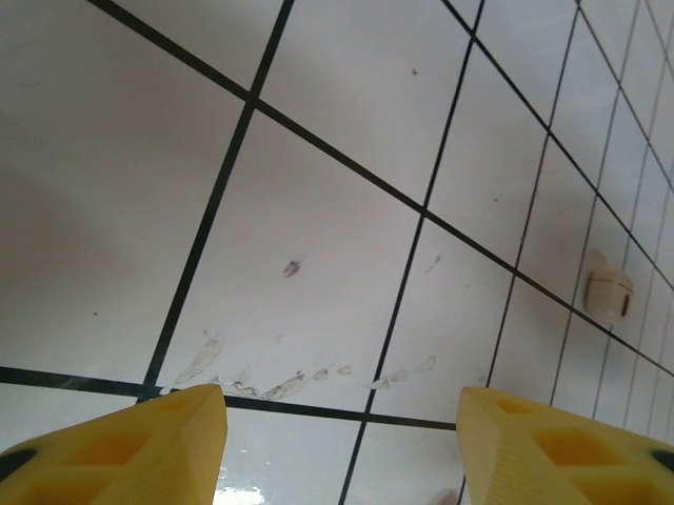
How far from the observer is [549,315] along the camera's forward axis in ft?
0.990

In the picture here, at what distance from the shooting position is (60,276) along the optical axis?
11.1cm

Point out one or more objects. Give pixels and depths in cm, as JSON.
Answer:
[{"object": "paler case", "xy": [609, 291], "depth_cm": 32.6}, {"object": "white tiled table", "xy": [316, 242], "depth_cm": 16.3}]

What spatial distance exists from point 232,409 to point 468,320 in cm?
14.4

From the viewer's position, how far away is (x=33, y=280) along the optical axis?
10.7cm

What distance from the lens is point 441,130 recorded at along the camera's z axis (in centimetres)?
20.7

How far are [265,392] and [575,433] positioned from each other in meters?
0.109

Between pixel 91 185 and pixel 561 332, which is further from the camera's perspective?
pixel 561 332

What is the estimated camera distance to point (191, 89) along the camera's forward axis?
12.8 cm

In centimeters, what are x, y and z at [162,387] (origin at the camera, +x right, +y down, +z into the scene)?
(-5.4, 4.2, 13.0)

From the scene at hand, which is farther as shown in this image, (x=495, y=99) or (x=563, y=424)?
(x=495, y=99)

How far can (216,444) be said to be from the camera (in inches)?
3.23

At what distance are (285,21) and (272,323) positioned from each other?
10.9cm

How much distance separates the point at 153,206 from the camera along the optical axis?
12.4 cm

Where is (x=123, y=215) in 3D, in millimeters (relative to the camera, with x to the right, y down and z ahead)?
(-61, -11, 119)

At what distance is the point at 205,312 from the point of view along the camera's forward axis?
13.7 cm

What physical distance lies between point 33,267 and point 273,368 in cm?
8.3

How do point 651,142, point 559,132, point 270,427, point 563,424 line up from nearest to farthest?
point 563,424, point 270,427, point 559,132, point 651,142
